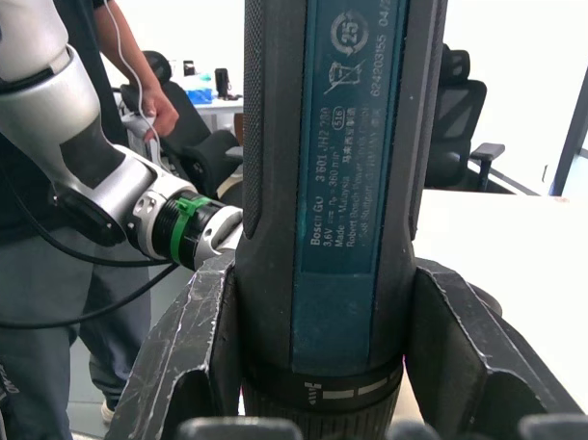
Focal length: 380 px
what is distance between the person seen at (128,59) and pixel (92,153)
64.9 cm
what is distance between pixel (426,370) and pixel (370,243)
2.8 cm
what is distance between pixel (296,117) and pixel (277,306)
3.5 cm
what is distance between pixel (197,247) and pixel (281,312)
19.3 cm
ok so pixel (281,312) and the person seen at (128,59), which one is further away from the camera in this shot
the person seen at (128,59)
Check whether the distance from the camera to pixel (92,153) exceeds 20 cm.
yes
